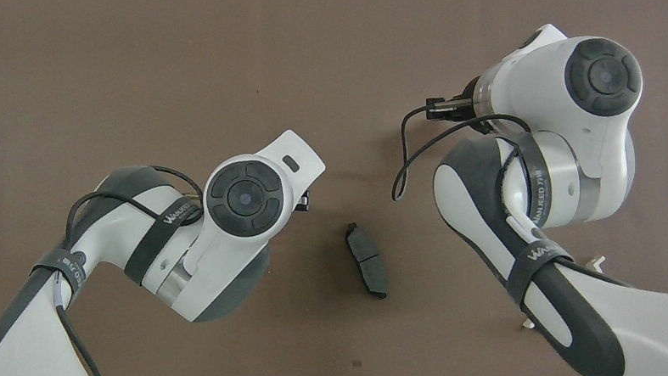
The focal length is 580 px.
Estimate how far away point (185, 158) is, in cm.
88.8
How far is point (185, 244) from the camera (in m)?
0.550
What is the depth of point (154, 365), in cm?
84.7
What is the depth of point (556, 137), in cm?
53.6
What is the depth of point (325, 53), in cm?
91.6
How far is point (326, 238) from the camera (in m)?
0.874
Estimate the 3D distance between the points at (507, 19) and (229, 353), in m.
0.678
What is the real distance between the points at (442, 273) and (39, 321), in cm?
60.8
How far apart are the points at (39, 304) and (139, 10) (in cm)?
59.8
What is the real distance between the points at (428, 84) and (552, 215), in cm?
41.3
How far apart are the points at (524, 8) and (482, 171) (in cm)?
53.5
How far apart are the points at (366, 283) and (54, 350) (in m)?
0.525
